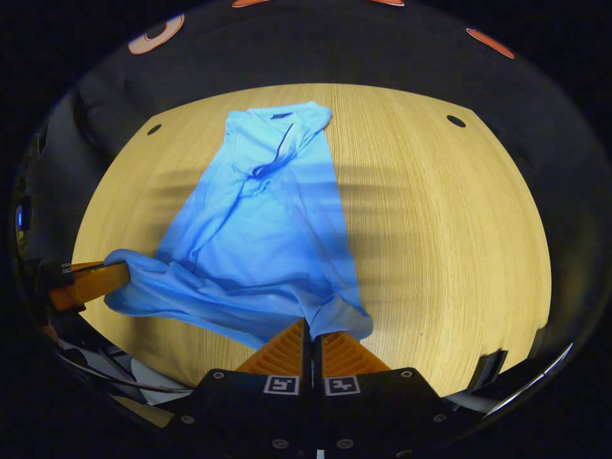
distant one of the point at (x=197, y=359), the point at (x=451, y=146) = point at (x=451, y=146)
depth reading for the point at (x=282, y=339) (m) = 0.109
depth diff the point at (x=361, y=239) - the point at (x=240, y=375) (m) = 0.163
